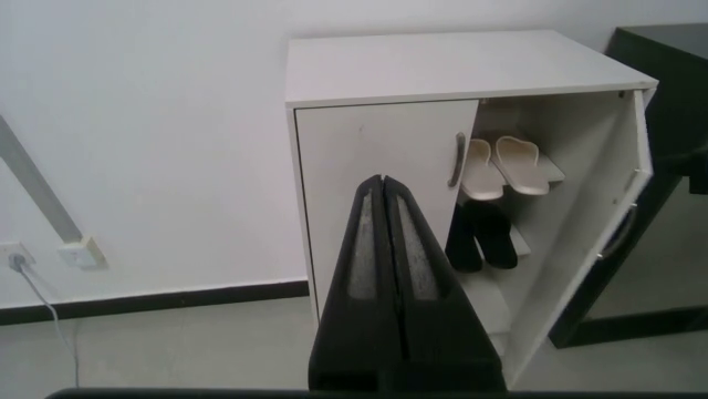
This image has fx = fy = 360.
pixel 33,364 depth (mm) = 941
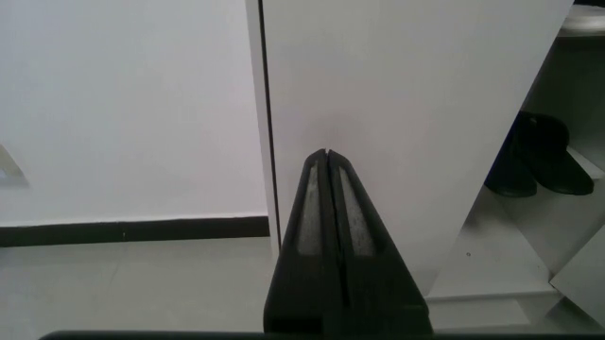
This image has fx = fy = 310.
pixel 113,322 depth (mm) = 615
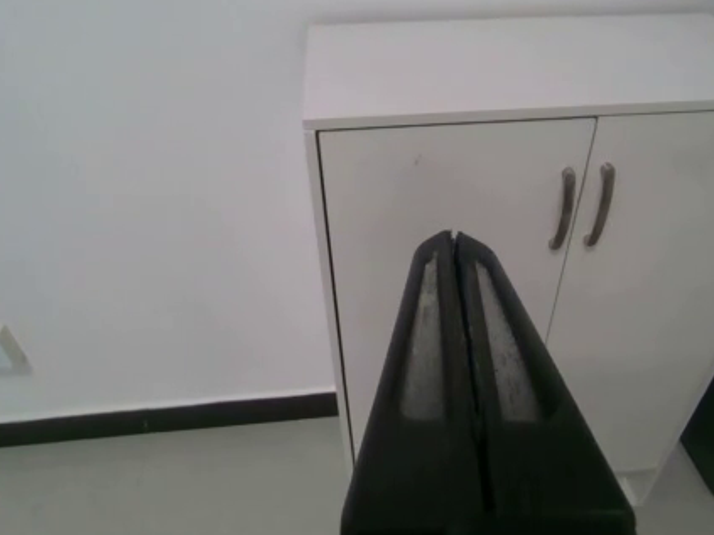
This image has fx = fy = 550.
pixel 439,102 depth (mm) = 440
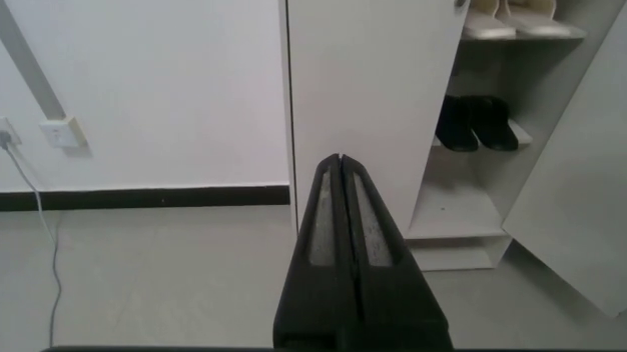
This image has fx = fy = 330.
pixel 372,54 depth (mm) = 449
